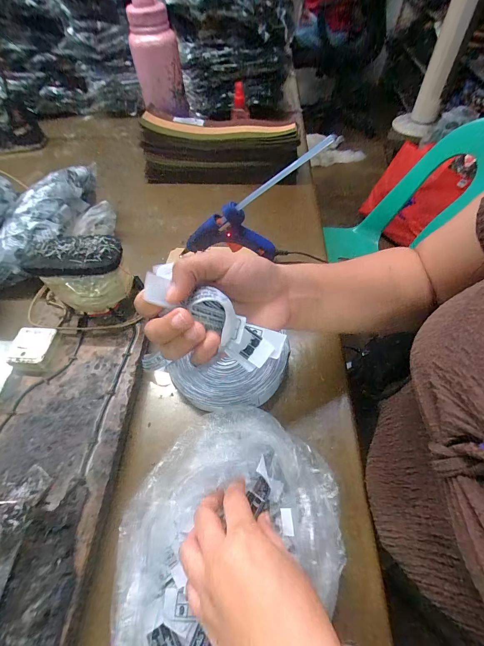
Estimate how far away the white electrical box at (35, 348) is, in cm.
34.2
